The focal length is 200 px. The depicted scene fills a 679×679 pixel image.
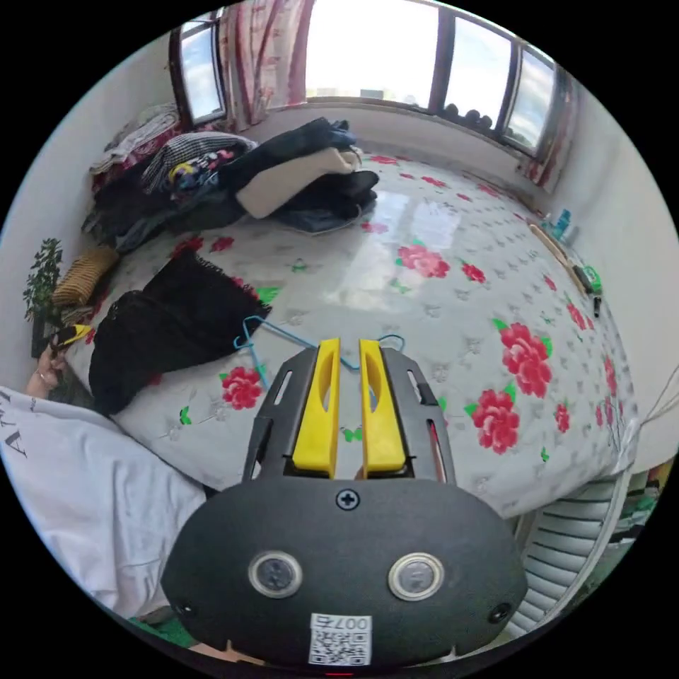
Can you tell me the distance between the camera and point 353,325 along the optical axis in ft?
1.421

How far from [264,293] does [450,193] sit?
113.8 centimetres

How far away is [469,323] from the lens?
448 millimetres

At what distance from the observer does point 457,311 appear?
0.462 m

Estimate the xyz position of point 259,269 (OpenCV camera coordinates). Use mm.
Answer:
(-228, -213, 509)

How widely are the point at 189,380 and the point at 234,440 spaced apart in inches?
7.04

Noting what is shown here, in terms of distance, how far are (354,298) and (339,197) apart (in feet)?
1.127

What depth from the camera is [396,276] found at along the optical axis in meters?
0.503

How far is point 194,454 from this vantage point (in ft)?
0.985

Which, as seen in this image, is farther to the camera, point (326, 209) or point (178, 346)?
point (326, 209)

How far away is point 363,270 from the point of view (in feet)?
1.671

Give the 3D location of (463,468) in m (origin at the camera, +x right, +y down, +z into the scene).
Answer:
(0.240, 0.238, 0.303)

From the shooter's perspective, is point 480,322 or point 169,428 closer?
point 169,428

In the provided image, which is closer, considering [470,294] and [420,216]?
[470,294]

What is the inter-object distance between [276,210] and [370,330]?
538 mm

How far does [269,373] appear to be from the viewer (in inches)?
14.96

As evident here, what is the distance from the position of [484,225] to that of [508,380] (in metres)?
0.757

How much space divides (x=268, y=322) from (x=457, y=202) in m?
1.089

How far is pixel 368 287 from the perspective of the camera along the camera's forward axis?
1.584ft

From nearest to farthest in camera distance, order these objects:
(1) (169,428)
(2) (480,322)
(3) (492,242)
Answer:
(1) (169,428) → (2) (480,322) → (3) (492,242)

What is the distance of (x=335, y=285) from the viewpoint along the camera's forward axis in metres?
0.483

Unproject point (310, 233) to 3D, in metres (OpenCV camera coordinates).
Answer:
(-0.093, -0.353, 0.564)

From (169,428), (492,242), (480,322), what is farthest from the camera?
(492,242)
